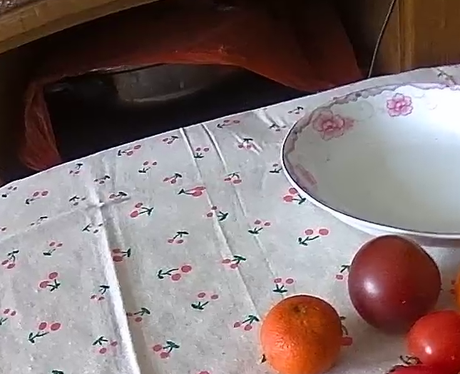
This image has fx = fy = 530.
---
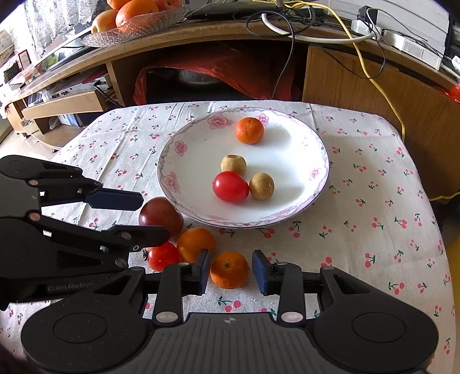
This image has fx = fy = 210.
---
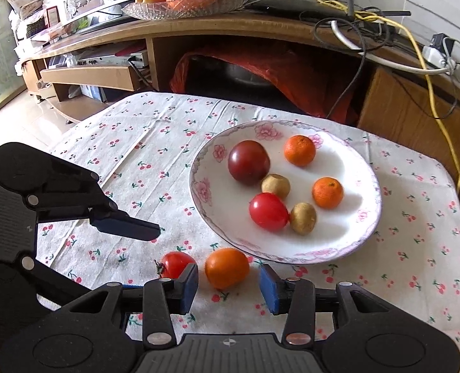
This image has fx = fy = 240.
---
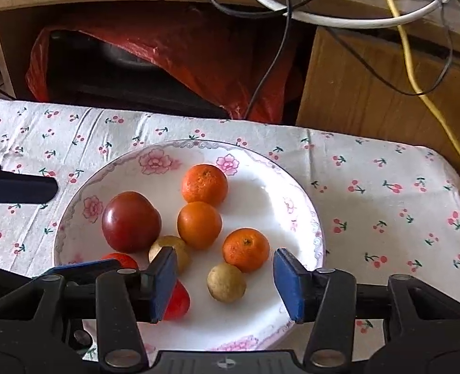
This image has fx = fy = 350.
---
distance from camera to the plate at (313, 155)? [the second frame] roughly 213 mm
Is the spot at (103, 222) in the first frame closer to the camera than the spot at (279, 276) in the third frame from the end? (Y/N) N
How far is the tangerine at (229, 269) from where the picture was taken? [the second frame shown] roughly 153 mm
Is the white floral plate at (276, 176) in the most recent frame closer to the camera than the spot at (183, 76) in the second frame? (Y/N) Y
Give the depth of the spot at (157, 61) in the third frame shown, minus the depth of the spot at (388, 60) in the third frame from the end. 214 mm
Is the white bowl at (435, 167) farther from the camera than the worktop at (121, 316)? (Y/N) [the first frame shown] Y
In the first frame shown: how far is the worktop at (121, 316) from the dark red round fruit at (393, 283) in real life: roughly 134 mm
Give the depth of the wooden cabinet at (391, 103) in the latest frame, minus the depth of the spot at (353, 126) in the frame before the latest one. -121 mm
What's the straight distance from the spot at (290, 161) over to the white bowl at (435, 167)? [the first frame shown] roughly 96 mm
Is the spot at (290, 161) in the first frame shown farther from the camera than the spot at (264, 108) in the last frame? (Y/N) N
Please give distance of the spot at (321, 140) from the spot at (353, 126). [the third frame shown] roughly 226 mm
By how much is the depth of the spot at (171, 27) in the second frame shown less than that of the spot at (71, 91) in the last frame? 140 mm
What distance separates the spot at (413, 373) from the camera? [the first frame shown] roughly 172 mm
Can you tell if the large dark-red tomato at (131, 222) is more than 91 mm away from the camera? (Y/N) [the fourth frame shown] Y
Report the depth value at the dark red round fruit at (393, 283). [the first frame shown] roughly 206 mm
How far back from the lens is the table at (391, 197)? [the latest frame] roughly 277 mm
